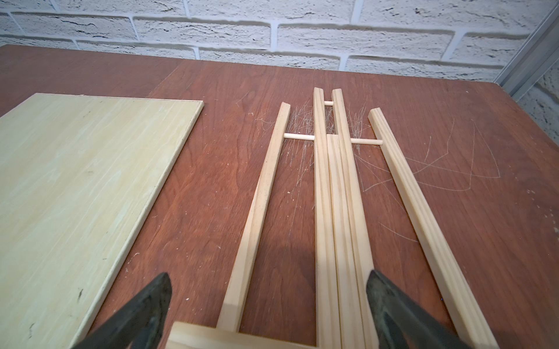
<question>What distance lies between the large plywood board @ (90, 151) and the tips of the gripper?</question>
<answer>roughly 28.7 cm</answer>
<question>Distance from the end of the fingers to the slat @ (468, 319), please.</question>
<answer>roughly 14.5 cm</answer>
